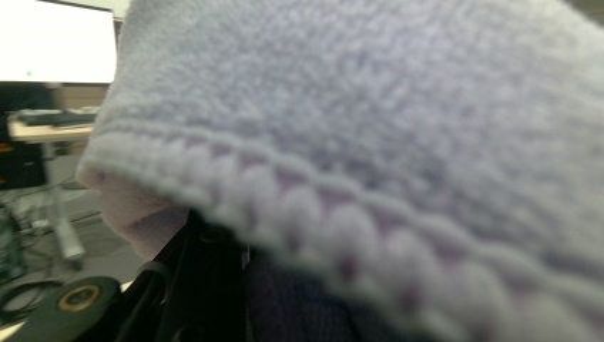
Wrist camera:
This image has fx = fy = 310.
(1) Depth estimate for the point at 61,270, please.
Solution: 136.6 cm.
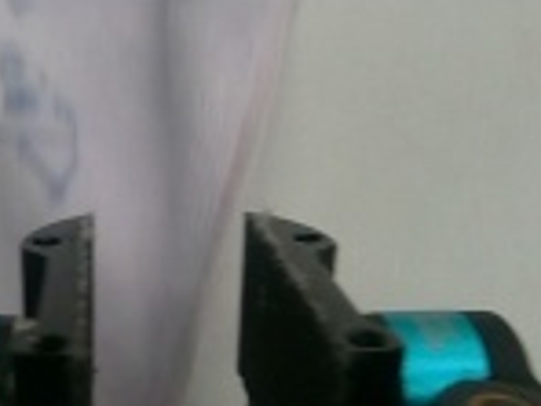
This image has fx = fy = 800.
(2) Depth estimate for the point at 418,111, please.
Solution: 15.8 cm.
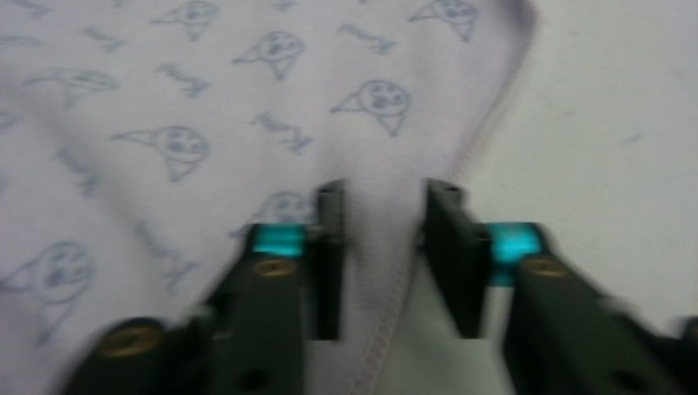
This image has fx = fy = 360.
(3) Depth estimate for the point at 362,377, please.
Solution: 9.5 cm.
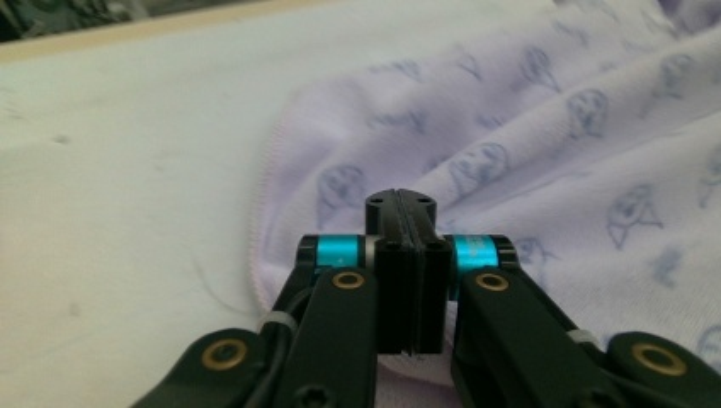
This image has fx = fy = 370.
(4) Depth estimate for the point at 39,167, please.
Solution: 17.3 cm.
